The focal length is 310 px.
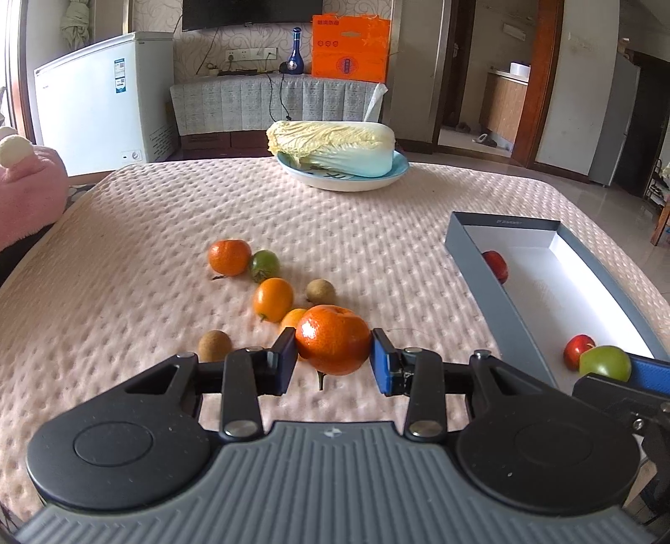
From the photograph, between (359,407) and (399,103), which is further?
(399,103)

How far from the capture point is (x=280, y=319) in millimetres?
231

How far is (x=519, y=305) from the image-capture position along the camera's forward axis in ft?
0.851

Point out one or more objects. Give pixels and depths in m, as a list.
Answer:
- smooth orange fruit [272,299]: 0.226 m
- pale napa cabbage [335,144]: 0.422 m
- green-red tomato [265,265]: 0.262 m
- large round orange mandarin [333,339]: 0.130 m
- table [146,234]: 0.318 m

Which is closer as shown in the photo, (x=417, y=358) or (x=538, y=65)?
(x=417, y=358)

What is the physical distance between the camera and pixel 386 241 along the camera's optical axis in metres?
0.336

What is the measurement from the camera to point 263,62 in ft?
5.592

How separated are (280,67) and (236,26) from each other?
44.2cm

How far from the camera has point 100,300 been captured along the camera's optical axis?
23.1 centimetres

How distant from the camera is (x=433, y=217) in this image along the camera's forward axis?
1.272 ft

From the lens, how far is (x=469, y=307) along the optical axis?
10.33 inches

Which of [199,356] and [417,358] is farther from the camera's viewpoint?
[199,356]

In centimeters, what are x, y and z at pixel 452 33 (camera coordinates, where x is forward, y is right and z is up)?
(159.2, 80.6, 155.6)

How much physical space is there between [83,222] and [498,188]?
67.5cm

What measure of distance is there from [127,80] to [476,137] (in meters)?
3.095

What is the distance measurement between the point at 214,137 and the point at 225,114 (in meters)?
0.156

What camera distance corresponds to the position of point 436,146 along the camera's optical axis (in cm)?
216.1

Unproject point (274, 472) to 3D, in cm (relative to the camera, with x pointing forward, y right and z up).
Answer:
(4.8, -1.1, -3.9)
